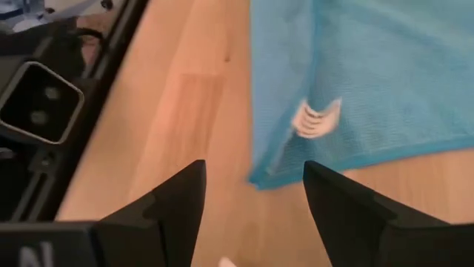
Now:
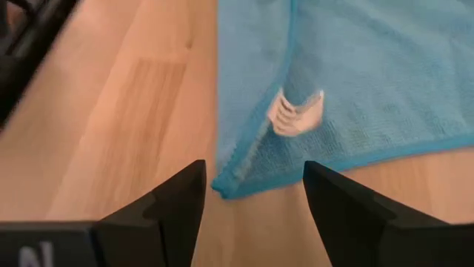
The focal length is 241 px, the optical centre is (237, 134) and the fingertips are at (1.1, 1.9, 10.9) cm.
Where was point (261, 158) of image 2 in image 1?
[289, 157]
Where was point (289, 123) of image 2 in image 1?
[311, 127]
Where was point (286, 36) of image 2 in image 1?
[310, 48]
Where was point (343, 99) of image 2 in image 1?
[364, 103]
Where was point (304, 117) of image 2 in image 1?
[324, 121]
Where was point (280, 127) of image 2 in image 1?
[303, 131]
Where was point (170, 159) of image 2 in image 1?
[216, 160]
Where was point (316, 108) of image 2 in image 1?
[334, 115]
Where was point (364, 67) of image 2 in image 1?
[386, 71]
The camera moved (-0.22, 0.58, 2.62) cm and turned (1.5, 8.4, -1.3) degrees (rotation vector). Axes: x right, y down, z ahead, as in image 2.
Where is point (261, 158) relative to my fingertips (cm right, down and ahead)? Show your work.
In image 1: (289, 157)
Lens distortion: small
With the camera's turn undone = (289, 157) rotated by (-1.5, -8.4, 1.3) degrees = (252, 164)
Shift in x = 252 - 261 = -9 px, too small to triangulate
Depth: about 12.2 cm
Right of the camera = (x - centre x) * depth / focal length = (261 - 237) * 12.2 / 241 = 1.2 cm
Down from the camera = (y - centre y) * depth / focal length = (158 - 134) * 12.2 / 241 = 1.2 cm
From the fingertips = (right, down, depth) - fingertips = (1.2, 1.2, 12.2) - (1.1, 1.9, 10.9) = (0.1, -0.7, 1.3) cm
Between the fingers? maybe
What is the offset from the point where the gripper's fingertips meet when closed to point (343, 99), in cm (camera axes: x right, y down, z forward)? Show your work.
In image 1: (364, 103)
Lens distortion: small
With the camera's turn undone = (364, 103) rotated by (-1.5, -8.4, 1.3) degrees = (322, 113)
Shift in x = 322 - 343 = -21 px
Pixels from centre = 322 - 237 = 85 px
Depth = (focal length * move right - pixels from centre * move ahead) / shift = (241 * (-0.22) - 85 * 2.62) / (-21) = (-53.02 - 222.7) / (-21) = -275.72 / (-21) = 13.1 cm
Right of the camera = (x - centre x) * depth / focal length = (343 - 237) * 13.1 / 241 = 5.8 cm
Down from the camera = (y - centre y) * depth / focal length = (99 - 134) * 13.1 / 241 = -1.9 cm
From the fingertips = (right, down, depth) - fingertips = (5.8, -1.9, 13.1) - (1.1, 1.9, 10.9) = (4.7, -3.8, 2.2) cm
Between the fingers? no
